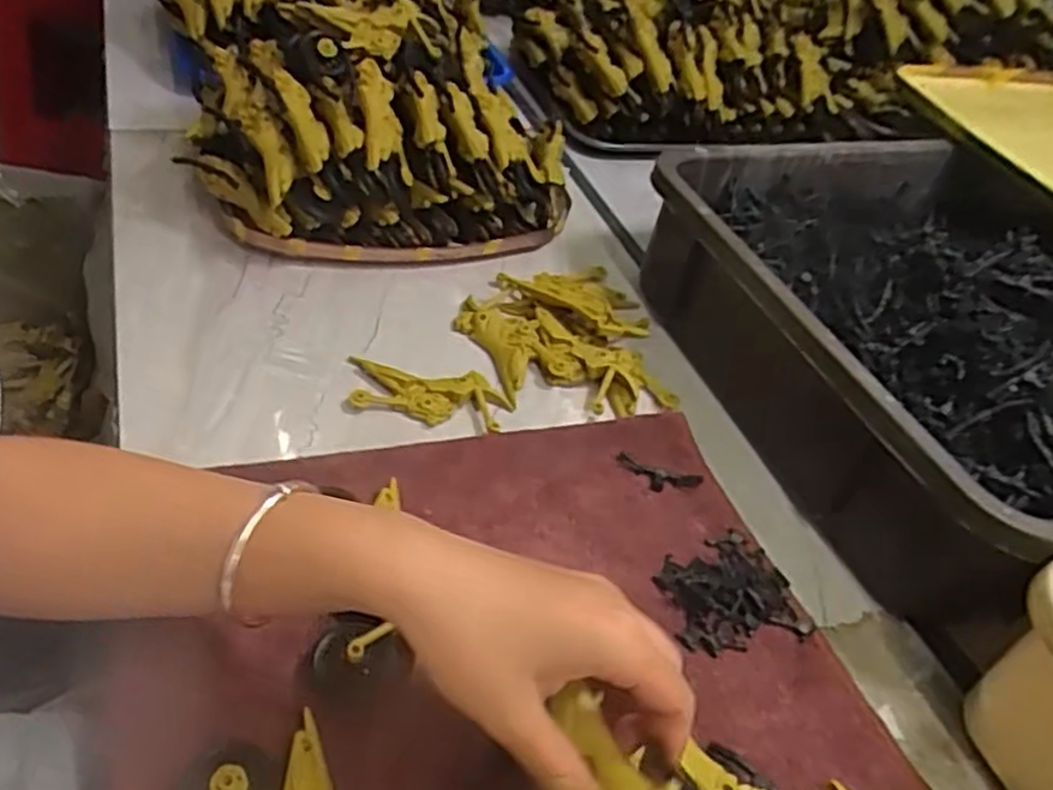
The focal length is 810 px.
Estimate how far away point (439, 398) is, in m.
0.504
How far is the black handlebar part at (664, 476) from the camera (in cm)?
47.5
